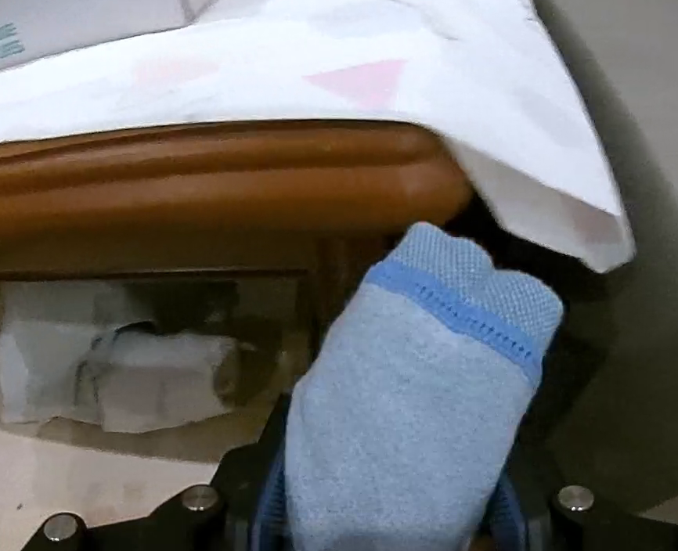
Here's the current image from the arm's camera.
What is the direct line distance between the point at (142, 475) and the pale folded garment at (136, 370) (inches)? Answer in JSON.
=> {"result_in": 2.9}
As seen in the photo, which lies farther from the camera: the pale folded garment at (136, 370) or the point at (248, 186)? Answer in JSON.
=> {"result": "pale folded garment at (136, 370)"}
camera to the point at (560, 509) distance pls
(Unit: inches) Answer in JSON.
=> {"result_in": 2.7}
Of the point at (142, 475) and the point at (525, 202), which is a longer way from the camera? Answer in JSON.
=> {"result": "point at (142, 475)"}
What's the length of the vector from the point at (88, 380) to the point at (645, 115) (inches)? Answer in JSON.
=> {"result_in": 12.8}
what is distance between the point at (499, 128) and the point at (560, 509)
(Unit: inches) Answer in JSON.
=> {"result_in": 3.7}
